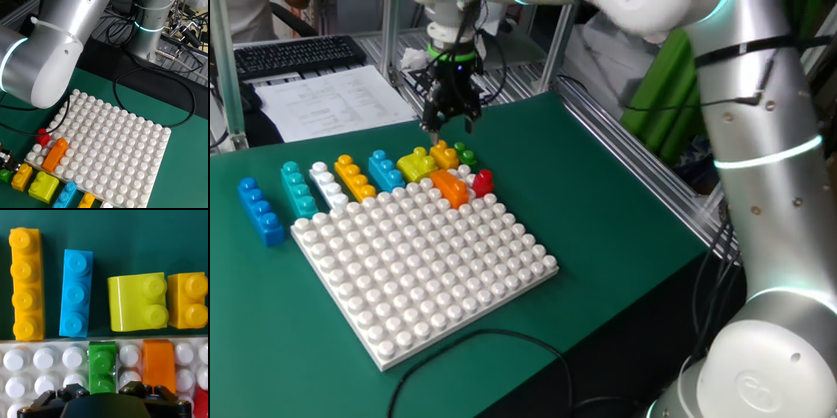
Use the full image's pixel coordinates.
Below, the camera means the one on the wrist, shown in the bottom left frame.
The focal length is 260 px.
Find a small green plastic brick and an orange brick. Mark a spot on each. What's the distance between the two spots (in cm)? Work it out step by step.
Small green plastic brick: pixel (101, 366), depth ~ 28.5 cm
Orange brick: pixel (159, 368), depth ~ 29.3 cm
Difference in the image plane ~ 6.4 cm
Depth difference = 29.3 - 28.5 = 0.8 cm
Straight-line distance = sqrt(difference in the image plane**2 + depth difference**2) = sqrt(6.4**2 + 0.8**2) = 6.4 cm
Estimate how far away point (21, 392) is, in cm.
30.1
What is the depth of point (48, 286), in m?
0.329
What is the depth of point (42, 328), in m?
0.313
